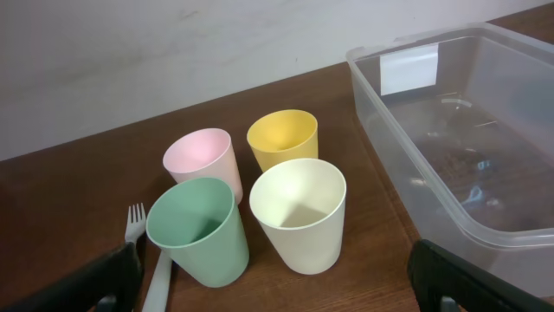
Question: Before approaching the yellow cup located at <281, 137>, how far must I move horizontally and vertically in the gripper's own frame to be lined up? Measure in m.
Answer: 0.004 m to the right / 0.056 m down.

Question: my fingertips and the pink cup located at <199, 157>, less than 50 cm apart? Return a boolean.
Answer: True

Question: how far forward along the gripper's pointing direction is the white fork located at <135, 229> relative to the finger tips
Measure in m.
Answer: About 0.197 m.

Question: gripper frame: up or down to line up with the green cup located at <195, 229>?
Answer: Down.

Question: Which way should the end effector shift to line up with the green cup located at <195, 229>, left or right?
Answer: Left.

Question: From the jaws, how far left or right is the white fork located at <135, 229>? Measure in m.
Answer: 0.175 m to the left.

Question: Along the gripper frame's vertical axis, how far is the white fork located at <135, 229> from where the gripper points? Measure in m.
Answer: 0.158 m down.

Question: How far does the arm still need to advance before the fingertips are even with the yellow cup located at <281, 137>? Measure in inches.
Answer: About 9.6 in.

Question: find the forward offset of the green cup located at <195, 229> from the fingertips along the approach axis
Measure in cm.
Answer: About 15.7 cm.

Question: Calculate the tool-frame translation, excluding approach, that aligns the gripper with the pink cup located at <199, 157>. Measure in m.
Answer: 0.096 m to the left / 0.079 m down.

